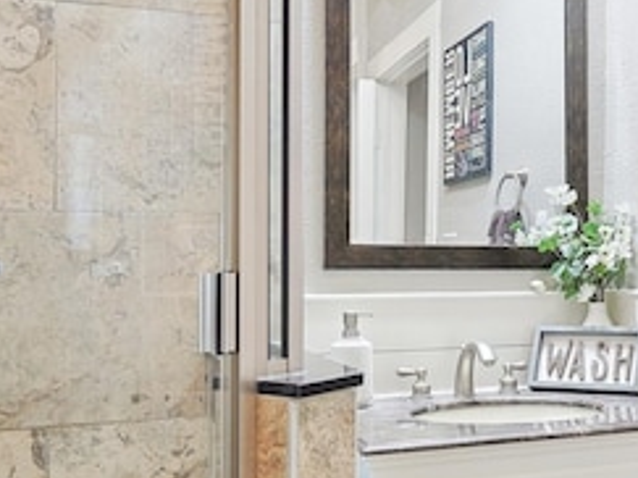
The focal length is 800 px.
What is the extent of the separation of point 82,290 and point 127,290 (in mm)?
68

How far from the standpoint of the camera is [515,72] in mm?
1824

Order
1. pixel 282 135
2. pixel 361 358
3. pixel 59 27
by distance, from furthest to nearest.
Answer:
pixel 361 358, pixel 59 27, pixel 282 135

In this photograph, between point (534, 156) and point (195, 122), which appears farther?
point (534, 156)

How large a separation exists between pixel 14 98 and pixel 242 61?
1.32 ft

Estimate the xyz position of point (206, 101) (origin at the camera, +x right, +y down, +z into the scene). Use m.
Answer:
(-0.16, -0.20, 1.22)

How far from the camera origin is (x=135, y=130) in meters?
1.31

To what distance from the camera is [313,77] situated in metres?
1.76

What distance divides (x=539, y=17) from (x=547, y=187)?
15.8 inches

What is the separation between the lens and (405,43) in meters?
1.78

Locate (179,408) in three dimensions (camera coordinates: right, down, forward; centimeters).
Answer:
(-21, 26, 127)

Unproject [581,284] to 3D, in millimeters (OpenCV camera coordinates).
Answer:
(593, 104, 1729)

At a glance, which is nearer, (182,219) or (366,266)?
(182,219)

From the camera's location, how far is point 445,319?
1755 millimetres

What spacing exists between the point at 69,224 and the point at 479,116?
924 mm

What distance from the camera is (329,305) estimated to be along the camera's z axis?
5.64 feet

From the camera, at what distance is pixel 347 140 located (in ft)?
5.74

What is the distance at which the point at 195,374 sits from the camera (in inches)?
48.6

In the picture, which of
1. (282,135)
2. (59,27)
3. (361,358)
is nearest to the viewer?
(282,135)

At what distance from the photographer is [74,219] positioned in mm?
1298

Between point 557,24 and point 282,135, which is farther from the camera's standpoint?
point 557,24

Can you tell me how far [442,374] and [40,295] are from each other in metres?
0.85

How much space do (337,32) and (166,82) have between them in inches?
22.7
